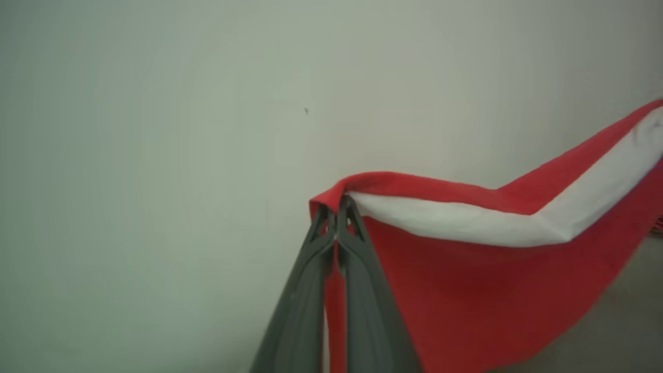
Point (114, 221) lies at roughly 278 millimetres from the camera.
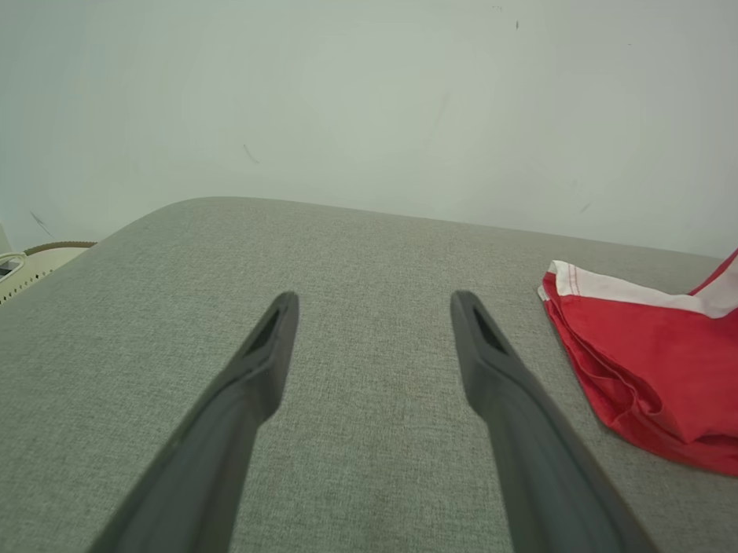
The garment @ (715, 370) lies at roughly 232 millimetres from the camera.
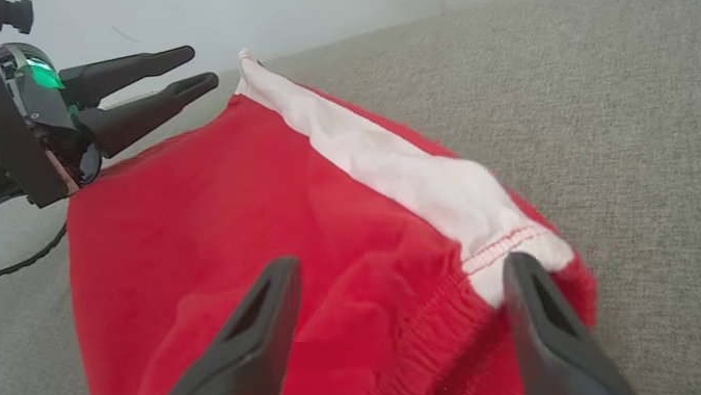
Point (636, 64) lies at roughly 206 millimetres from the camera.
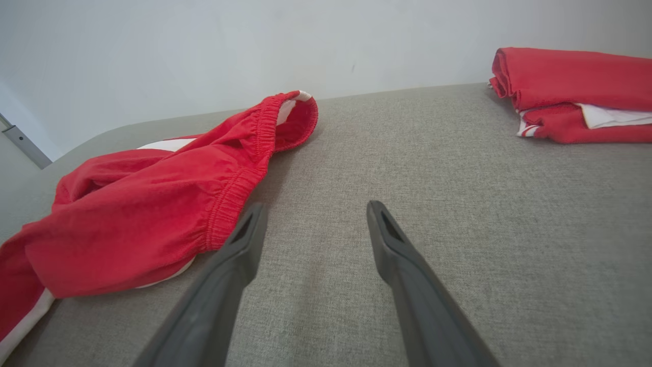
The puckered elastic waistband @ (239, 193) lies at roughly 174 millimetres from the camera.
